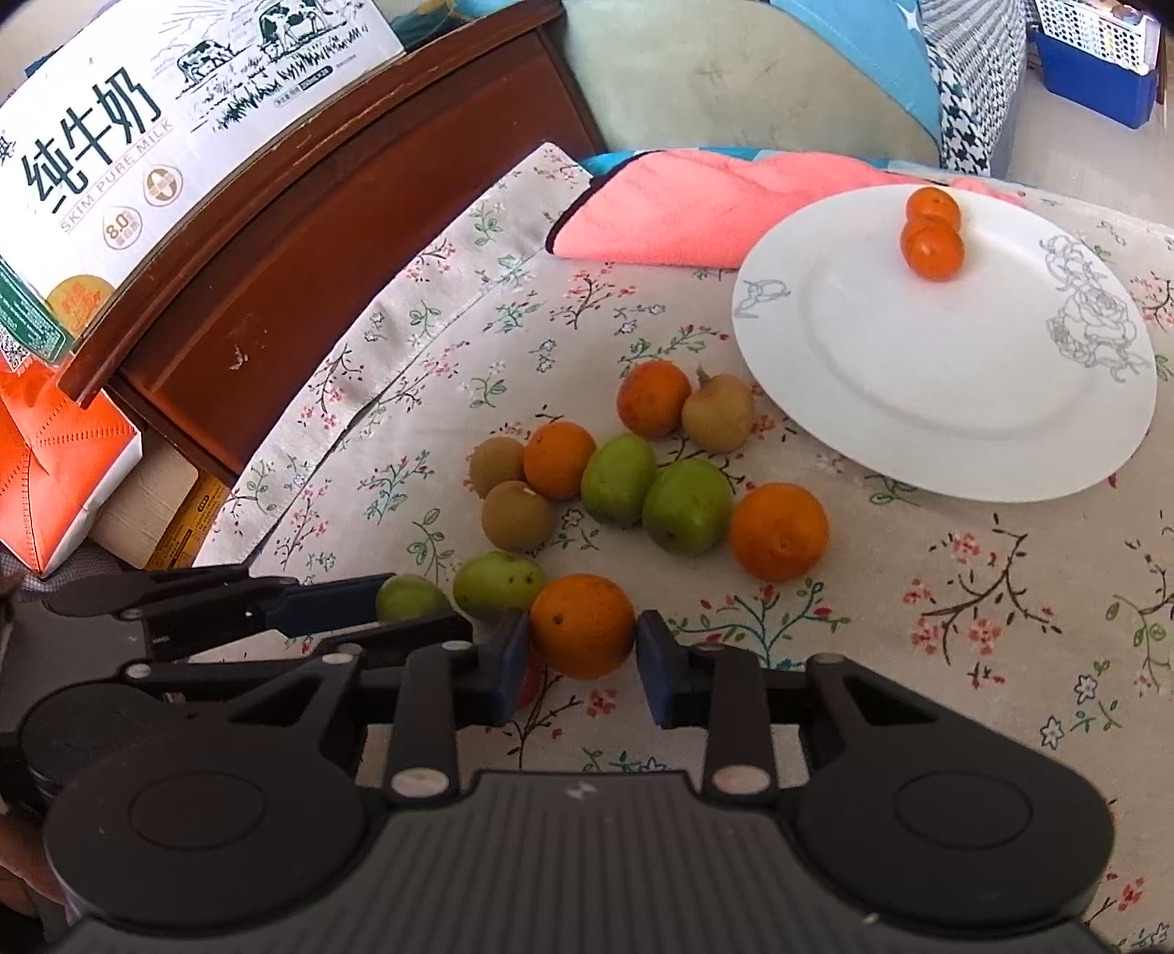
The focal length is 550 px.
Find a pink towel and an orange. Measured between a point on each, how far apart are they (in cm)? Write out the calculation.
Pink towel: at (674, 207), depth ~ 28.8 cm
Orange: at (580, 617), depth ~ 13.8 cm
Difference in the image plane ~ 20.8 cm
Depth difference = 28.8 - 13.8 = 15.0 cm
Total distance = sqrt(difference in the image plane**2 + depth difference**2) = sqrt(20.8**2 + 15.0**2) = 25.6 cm
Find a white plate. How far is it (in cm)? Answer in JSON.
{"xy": [1009, 382], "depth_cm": 16.5}
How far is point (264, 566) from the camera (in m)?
0.30
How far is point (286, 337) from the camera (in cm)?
33.3
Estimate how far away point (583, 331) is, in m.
0.29
